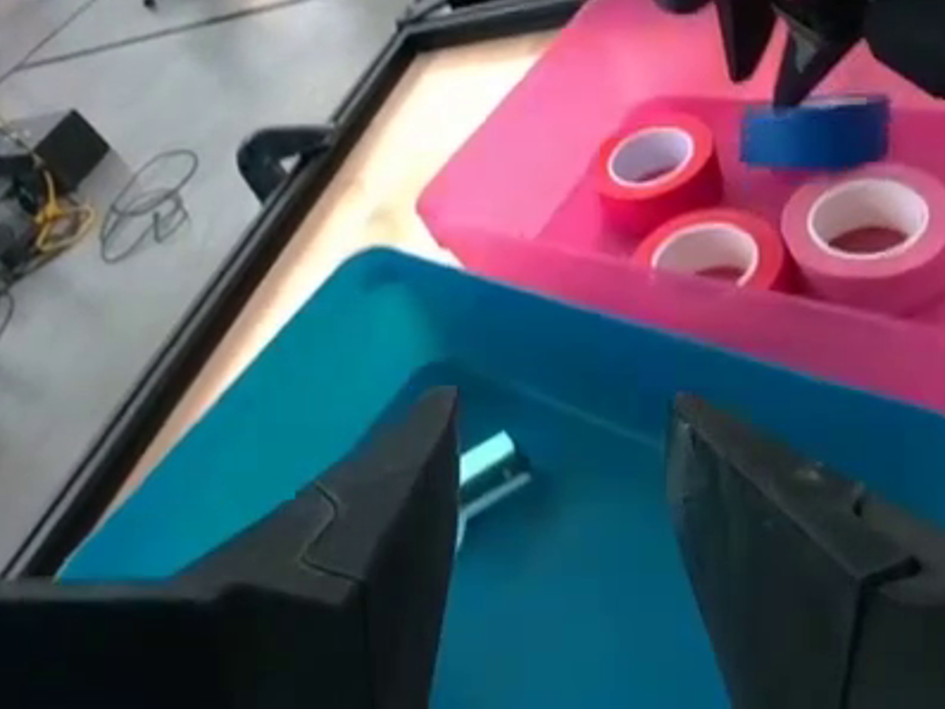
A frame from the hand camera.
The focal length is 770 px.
Operator: need to line up on the teal bin seen at (572, 626), how much each way
[1] right 16 millimetres, then down 139 millimetres [2] right 16 millimetres, then up 139 millimetres
Robot: 1
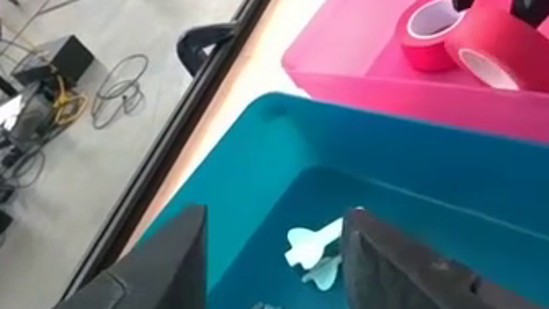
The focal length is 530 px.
Operator: need to line up on the red tape roll seen at (500, 49), how much each way
[1] right 137 millimetres, then up 3 millimetres [2] left 137 millimetres, then up 3 millimetres
Robot: 1
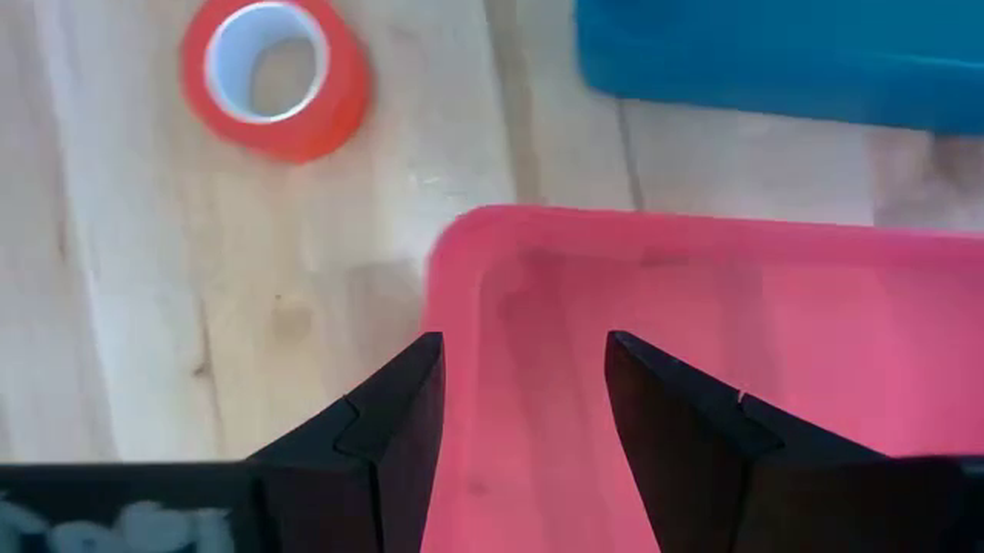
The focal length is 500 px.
Operator: need to line up on the red tape roll seen at (237, 28), how much each way
[1] left 101 millimetres, then up 76 millimetres [2] right 101 millimetres, then up 76 millimetres [3] left 101 millimetres, then down 76 millimetres [4] right 101 millimetres, then down 76 millimetres
Robot: 1
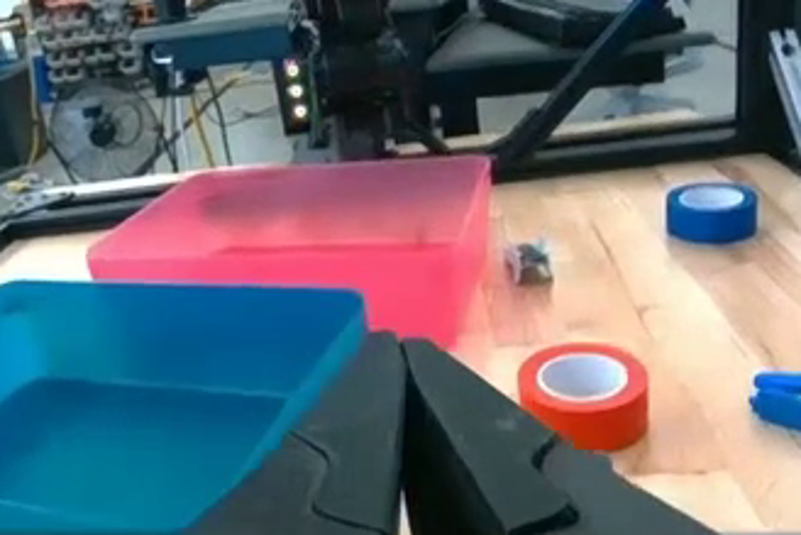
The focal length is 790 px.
Operator: need to line up on the red tape roll seen at (582, 379), how much each way
[1] left 117 millimetres, then down 149 millimetres [2] left 117 millimetres, then up 149 millimetres [3] right 117 millimetres, then down 149 millimetres [4] right 117 millimetres, then up 149 millimetres
Robot: 3
